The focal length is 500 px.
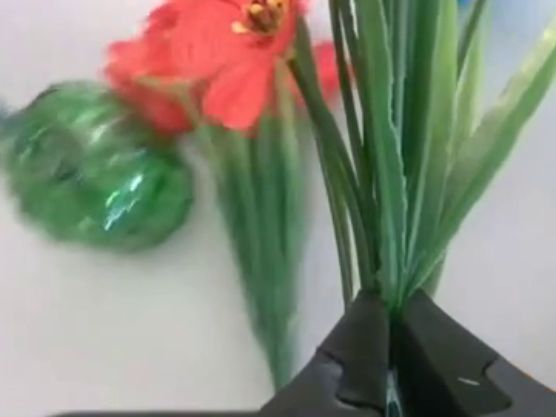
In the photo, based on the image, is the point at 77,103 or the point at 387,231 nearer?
the point at 387,231

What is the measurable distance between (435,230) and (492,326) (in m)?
0.14

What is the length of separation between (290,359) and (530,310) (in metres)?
0.12

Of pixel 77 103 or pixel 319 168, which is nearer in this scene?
pixel 77 103

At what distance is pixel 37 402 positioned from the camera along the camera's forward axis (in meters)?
0.25

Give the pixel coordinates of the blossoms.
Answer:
(231, 11)

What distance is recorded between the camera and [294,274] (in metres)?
0.24

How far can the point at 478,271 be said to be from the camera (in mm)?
226

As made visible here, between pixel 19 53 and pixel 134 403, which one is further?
pixel 19 53

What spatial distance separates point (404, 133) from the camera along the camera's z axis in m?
0.10

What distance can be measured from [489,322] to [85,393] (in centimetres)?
19.2

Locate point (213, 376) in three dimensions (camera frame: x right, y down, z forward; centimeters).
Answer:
(-2.9, 7.9, 23.7)

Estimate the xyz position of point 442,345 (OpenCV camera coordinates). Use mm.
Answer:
(25, 21, 73)

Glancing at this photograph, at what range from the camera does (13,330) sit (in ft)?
0.83

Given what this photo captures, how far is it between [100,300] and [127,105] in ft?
0.31

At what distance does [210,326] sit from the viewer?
24.1cm

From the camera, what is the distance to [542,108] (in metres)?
0.23

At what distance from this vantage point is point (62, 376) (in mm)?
247
